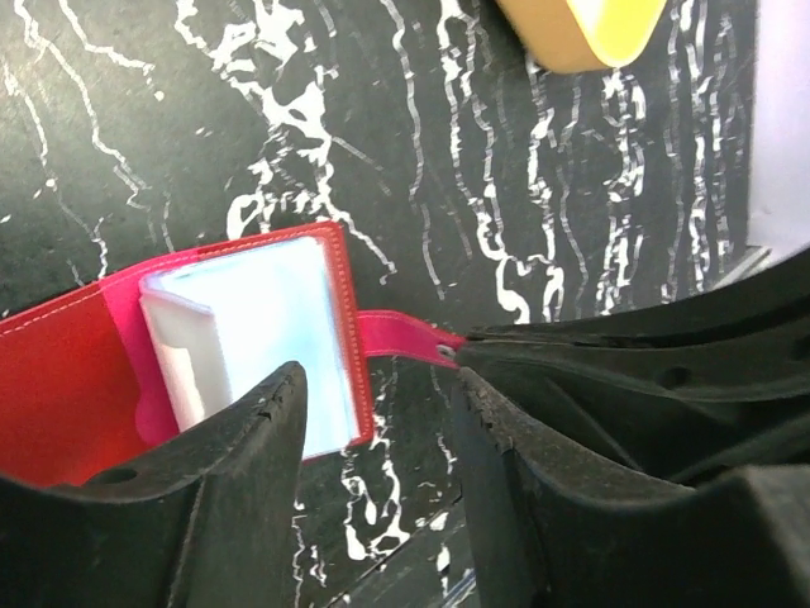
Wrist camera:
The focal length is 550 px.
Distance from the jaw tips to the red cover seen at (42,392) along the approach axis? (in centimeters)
1.3

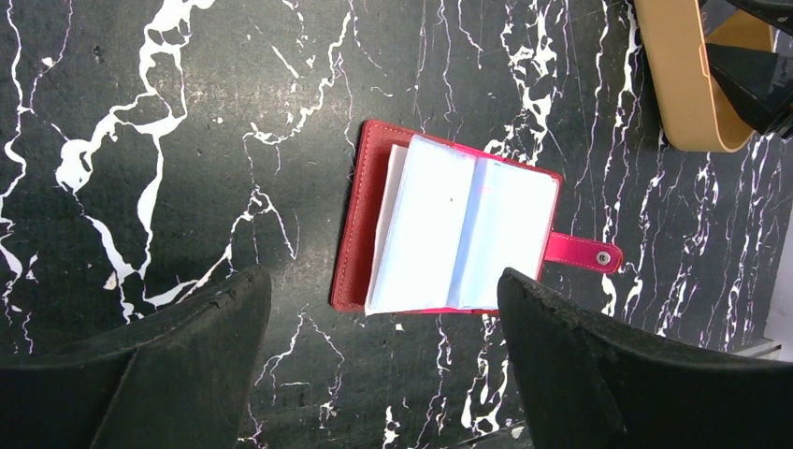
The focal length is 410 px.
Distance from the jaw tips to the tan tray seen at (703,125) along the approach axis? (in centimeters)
17.9

